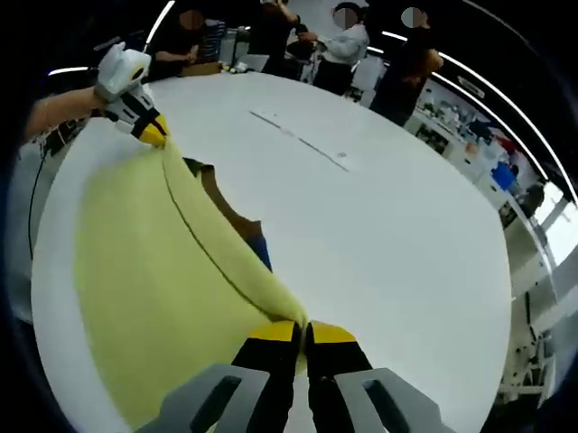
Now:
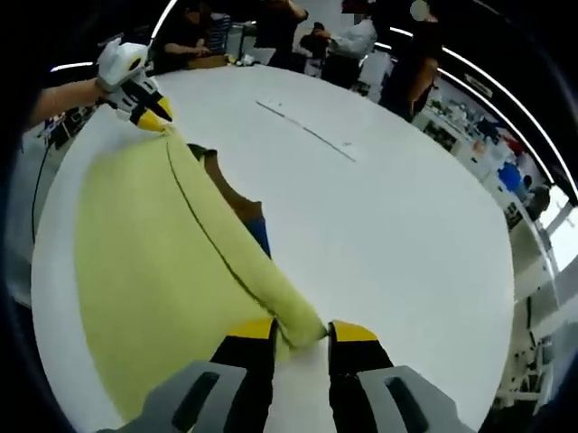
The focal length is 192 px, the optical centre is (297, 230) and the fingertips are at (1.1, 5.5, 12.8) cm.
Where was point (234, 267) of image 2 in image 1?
[235, 282]
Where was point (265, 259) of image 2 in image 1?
[267, 273]
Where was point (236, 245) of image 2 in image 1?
[237, 261]
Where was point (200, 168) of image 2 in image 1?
[198, 184]
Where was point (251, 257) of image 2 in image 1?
[253, 272]
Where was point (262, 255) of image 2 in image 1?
[263, 270]
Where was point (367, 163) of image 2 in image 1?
[361, 172]
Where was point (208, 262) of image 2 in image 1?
[208, 277]
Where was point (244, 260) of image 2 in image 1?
[245, 274]
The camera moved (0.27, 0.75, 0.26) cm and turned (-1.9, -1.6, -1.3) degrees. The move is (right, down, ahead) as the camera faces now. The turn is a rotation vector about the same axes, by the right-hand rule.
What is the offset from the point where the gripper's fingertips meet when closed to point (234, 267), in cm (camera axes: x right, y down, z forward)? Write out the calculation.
Same point in image 1: (235, 282)
Lens distortion: small
Without the rotation = (235, 282) rotated by (1.9, 1.6, 1.3) degrees = (240, 273)
Disparity in x = 240 - 234 = 6 px, too small to triangulate
Depth: about 13.4 cm
Right of the camera: about -4.7 cm
Down from the camera: about 2.7 cm
Offset = (right, down, depth) - fingertips = (-4.7, 2.7, 13.4) - (1.1, 5.5, 12.8) = (-5.8, -2.8, 0.6) cm
Between the fingers? no
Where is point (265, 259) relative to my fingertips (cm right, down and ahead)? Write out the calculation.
Same point in image 1: (267, 273)
Lens distortion: small
Without the rotation = (267, 273) rotated by (1.9, 1.6, 1.3) degrees = (272, 266)
Disparity in x = 272 - 265 = 7 px, too small to triangulate
Depth: about 14.4 cm
Right of the camera = (x - centre x) * depth / focal length = (265 - 297) * 14.4 / 192 = -2.4 cm
Down from the camera = (y - centre y) * depth / focal length = (259 - 230) * 14.4 / 192 = 2.2 cm
Offset = (right, down, depth) - fingertips = (-2.4, 2.2, 14.4) - (1.1, 5.5, 12.8) = (-3.5, -3.3, 1.6) cm
Between the fingers? no
